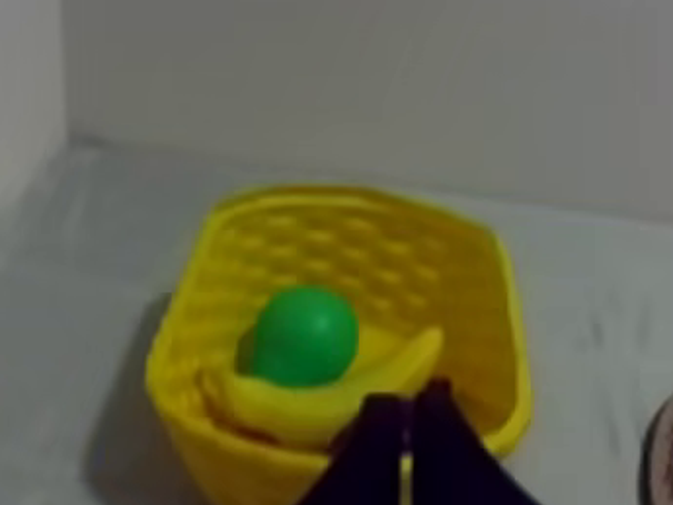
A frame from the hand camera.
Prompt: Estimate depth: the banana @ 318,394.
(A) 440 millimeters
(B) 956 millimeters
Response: A

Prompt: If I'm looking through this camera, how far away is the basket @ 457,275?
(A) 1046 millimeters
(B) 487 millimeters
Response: B

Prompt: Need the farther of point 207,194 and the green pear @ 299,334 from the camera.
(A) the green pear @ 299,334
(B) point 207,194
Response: B

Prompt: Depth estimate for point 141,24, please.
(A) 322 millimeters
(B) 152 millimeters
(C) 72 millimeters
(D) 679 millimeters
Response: D

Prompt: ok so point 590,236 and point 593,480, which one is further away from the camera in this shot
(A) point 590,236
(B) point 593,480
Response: A

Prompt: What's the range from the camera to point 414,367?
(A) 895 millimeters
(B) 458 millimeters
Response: B

